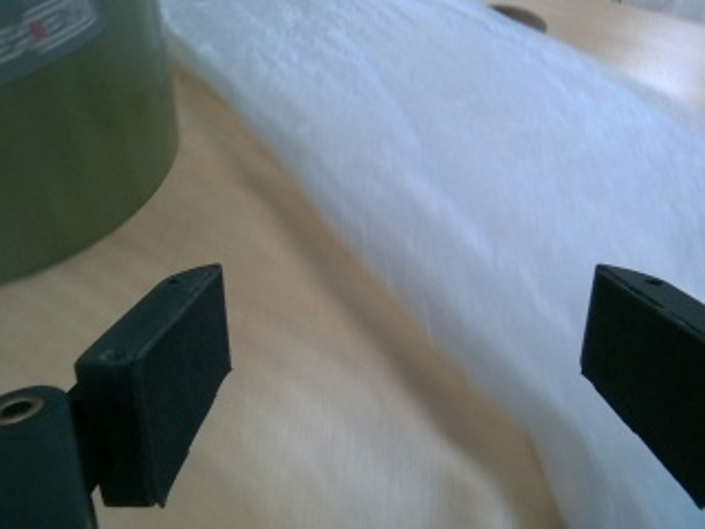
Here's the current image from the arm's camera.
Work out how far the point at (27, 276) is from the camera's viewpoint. about 17.6 cm
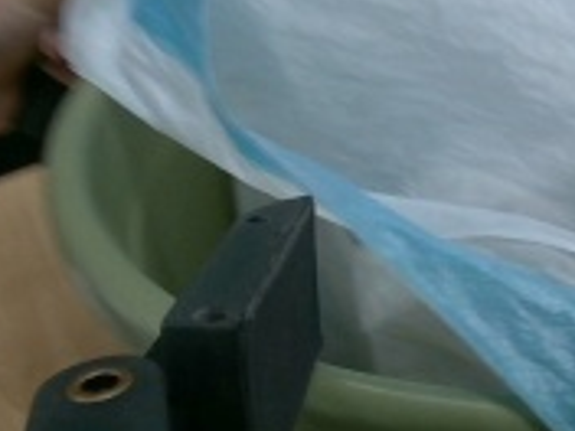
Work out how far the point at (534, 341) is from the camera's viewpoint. about 9.4 cm
